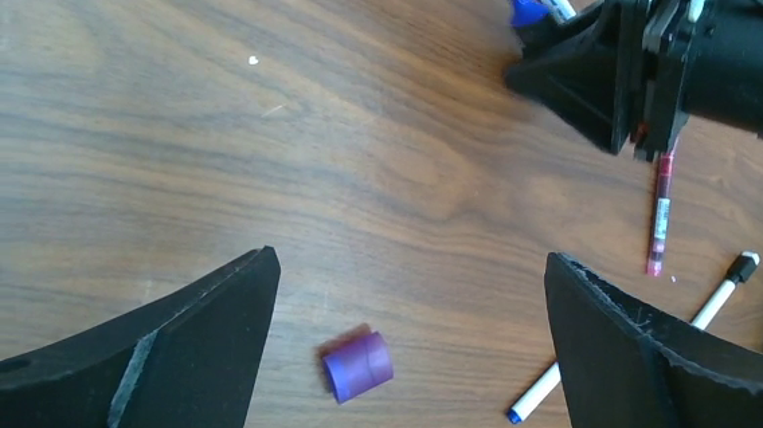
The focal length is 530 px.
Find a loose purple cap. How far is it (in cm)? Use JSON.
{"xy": [357, 362], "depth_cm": 26.0}
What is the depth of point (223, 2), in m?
0.232
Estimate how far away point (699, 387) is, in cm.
6.5
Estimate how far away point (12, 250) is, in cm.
19.6
